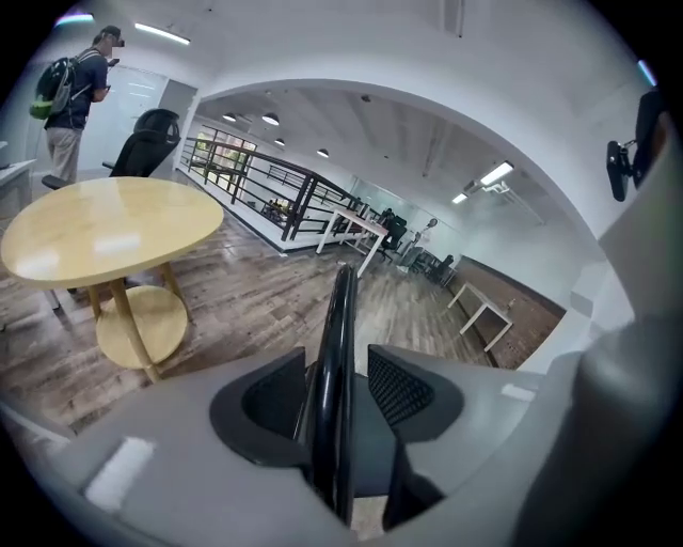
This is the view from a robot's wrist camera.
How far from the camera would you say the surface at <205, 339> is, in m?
Depth: 0.681m.

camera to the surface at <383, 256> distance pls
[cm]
Its depth is about 438.3cm.

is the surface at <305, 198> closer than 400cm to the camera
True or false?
true

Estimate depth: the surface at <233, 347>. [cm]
Its depth is about 73.5cm.

